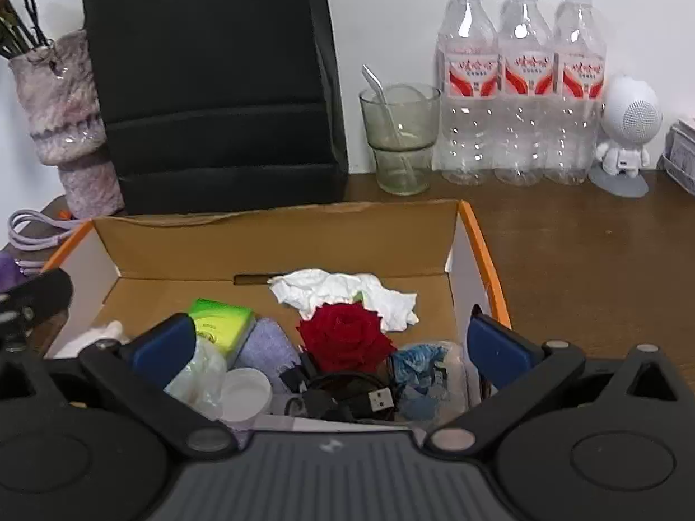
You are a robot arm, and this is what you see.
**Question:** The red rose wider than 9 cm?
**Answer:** no

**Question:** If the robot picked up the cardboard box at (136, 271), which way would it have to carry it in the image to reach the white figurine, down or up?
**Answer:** up

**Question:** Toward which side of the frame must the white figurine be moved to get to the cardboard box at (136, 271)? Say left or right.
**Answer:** left

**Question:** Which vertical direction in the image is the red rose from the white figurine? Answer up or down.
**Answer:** down

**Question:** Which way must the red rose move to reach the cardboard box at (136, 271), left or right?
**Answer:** left

